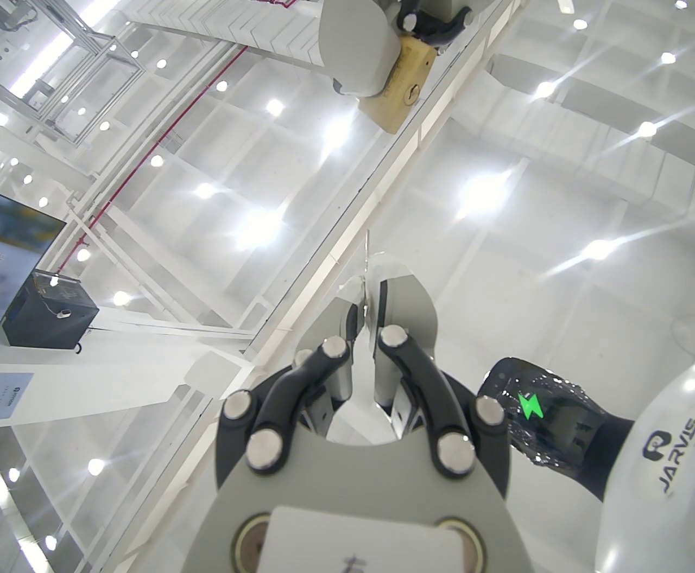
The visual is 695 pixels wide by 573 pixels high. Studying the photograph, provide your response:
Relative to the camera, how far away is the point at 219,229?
3675 mm

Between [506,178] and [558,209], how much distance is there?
2.293 feet

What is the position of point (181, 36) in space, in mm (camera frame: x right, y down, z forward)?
(-3079, -4173, 4119)

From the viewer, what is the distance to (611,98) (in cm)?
285.2

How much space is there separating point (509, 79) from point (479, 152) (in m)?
1.06

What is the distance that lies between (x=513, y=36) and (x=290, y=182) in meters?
3.60

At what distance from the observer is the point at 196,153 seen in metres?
3.96

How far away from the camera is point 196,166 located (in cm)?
391.4

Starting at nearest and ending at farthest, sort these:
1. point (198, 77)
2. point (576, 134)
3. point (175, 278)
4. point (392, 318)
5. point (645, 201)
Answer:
point (392, 318)
point (645, 201)
point (576, 134)
point (175, 278)
point (198, 77)

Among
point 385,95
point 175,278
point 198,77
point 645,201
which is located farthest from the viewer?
point 198,77

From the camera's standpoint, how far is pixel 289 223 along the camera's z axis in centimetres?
353.8

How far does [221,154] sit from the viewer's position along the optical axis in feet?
12.80

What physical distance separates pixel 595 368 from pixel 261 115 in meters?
5.43

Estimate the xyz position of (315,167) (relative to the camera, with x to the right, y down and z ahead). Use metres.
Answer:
(-0.563, -1.492, 3.615)

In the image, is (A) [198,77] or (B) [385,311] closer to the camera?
(B) [385,311]

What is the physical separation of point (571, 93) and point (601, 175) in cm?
112.3

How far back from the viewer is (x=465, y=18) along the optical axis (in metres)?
0.14

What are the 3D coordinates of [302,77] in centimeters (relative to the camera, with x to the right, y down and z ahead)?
(-86.2, -315.5, 404.7)

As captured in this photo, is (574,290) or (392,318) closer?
(392,318)

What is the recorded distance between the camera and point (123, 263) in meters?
3.38

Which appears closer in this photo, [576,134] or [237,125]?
[576,134]

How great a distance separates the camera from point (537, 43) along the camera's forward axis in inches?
125.63

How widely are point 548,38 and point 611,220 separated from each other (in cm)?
254.2
